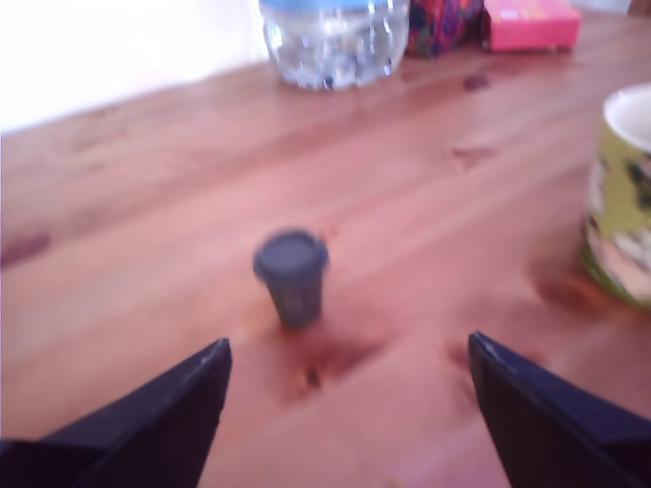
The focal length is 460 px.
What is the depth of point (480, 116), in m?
0.395
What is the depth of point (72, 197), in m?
0.345
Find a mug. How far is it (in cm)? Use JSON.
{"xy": [620, 197], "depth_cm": 20.5}
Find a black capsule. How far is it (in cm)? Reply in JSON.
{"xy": [292, 275], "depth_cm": 20.2}
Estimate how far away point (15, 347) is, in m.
0.236
